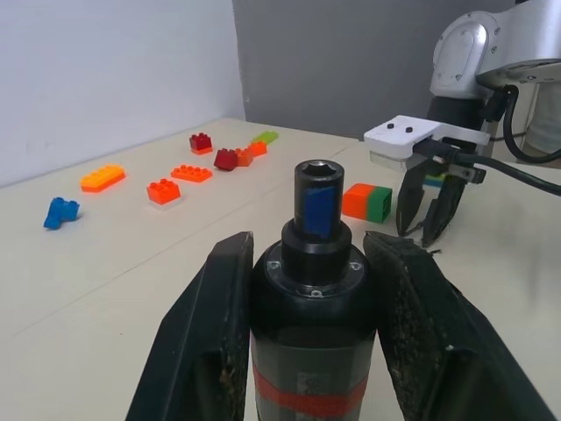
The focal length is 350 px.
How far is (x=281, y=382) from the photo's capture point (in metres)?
0.085

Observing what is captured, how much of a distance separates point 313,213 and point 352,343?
31mm

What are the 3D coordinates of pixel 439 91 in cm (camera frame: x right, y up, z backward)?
(13.4, 10.3, -29.0)

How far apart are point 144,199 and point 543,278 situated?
0.462m

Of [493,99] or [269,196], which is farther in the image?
[269,196]

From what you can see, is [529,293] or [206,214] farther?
[206,214]

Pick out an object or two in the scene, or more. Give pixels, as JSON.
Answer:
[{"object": "red band", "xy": [313, 404]}]

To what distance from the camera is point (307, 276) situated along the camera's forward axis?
79 mm

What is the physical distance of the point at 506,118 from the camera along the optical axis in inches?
10.89

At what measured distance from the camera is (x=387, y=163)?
277mm

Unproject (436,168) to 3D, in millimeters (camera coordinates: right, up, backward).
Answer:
(131, 37, -289)

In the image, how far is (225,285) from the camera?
69 millimetres

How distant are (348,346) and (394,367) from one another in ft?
0.034

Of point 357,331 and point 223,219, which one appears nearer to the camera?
point 357,331

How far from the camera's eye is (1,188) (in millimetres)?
558

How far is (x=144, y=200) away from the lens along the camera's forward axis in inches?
18.90

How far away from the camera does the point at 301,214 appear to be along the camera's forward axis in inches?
3.03

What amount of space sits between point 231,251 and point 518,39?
10.60 inches
